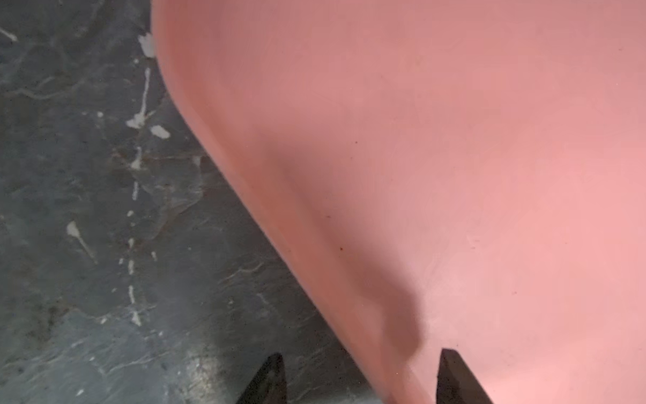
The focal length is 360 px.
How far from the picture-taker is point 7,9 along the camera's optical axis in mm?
92

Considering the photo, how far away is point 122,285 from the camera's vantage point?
104 mm

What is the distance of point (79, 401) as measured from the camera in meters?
0.109

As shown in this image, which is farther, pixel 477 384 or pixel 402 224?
pixel 402 224

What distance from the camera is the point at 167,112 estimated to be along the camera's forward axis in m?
0.096

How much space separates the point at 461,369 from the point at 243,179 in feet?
0.227

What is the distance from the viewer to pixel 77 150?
98 millimetres

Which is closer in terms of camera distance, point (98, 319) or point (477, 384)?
point (477, 384)

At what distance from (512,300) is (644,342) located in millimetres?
45

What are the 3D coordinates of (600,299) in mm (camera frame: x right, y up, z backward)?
(83, -27, -100)

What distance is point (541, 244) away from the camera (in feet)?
0.321

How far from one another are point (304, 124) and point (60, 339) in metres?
0.083

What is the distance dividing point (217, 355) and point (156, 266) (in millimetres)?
29

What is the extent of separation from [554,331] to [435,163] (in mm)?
60

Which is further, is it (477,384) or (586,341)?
(586,341)

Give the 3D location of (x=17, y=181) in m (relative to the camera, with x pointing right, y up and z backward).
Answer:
(-0.075, 0.005, -0.099)

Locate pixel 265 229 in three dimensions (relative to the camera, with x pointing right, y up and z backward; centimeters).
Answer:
(-1.5, -0.7, -10.2)

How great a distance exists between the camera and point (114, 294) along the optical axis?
0.104m

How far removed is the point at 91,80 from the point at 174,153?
1.00 inches

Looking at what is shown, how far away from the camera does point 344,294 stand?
0.105 m

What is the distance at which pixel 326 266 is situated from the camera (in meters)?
0.104
